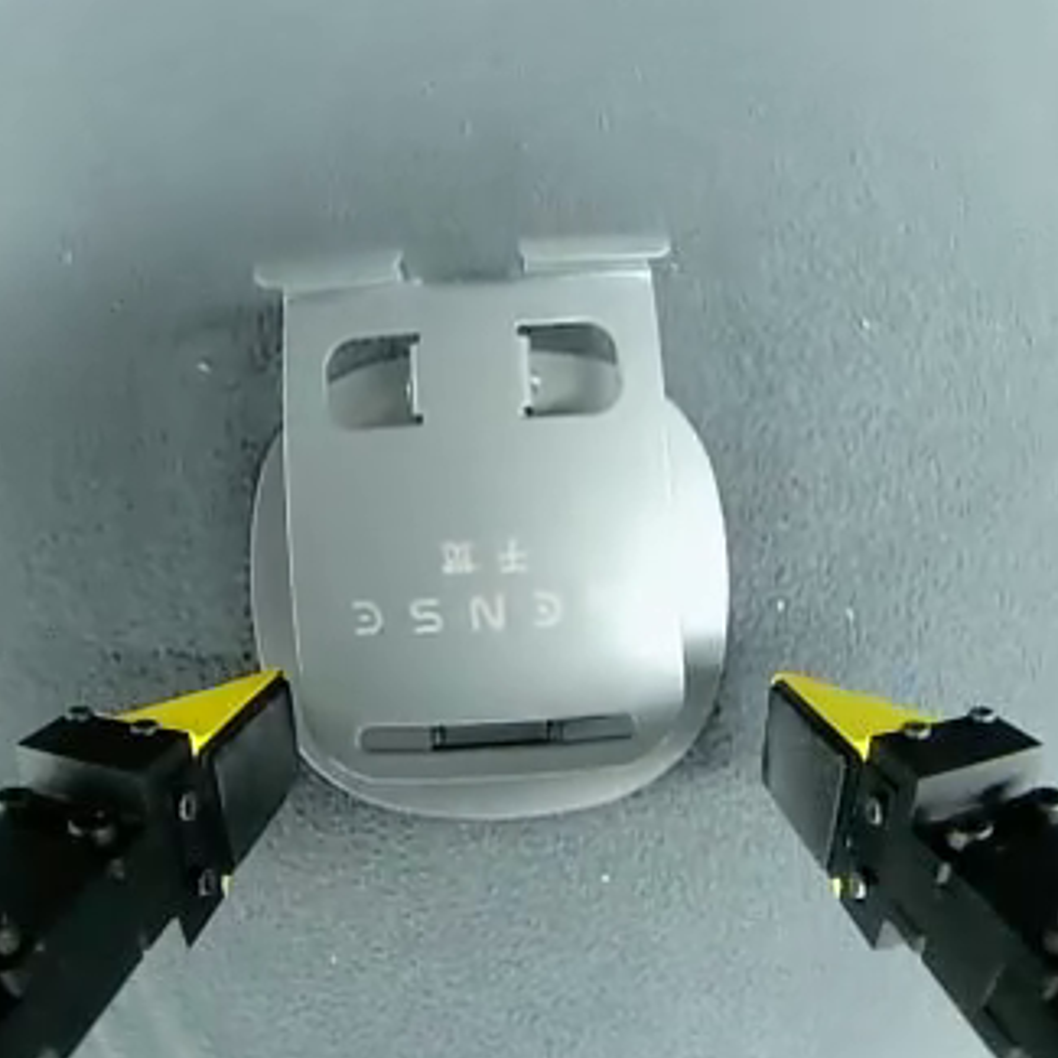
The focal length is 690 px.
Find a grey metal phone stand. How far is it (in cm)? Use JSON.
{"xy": [486, 571], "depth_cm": 9.8}
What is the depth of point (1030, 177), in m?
0.129
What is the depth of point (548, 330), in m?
0.105
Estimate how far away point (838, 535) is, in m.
0.119
